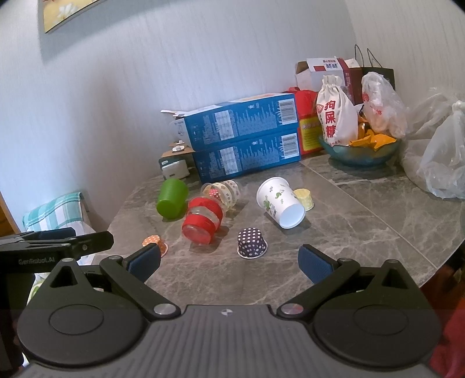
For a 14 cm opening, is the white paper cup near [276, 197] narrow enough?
Yes.
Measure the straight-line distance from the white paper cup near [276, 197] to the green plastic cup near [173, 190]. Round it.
Taking depth into account, the white paper cup near [276, 197] and the green plastic cup near [173, 190] are 25 cm apart.
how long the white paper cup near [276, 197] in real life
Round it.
Lengthwise, the white paper cup near [276, 197] comes in at around 10 cm.
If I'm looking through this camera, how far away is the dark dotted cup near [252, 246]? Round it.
Relative to the camera, the dark dotted cup near [252, 246] sits at a depth of 32 cm.
